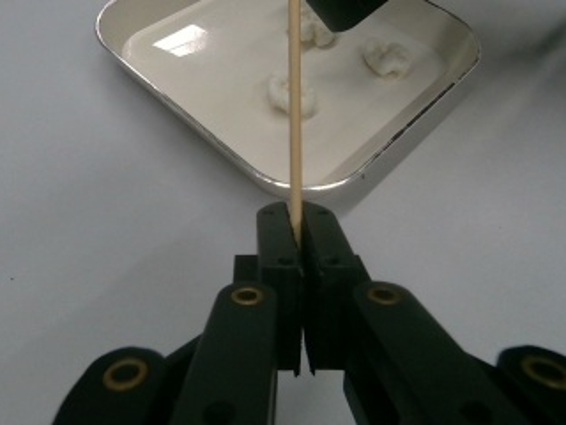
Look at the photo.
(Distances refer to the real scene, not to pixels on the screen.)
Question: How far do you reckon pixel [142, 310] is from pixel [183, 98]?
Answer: Around 10.1 cm, point to point.

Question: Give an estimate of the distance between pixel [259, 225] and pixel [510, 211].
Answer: approx 13.0 cm

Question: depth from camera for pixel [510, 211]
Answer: Pixel [510, 211] sits about 17.1 cm away.

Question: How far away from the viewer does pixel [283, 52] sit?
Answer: The camera is 20.4 cm from pixel [283, 52].

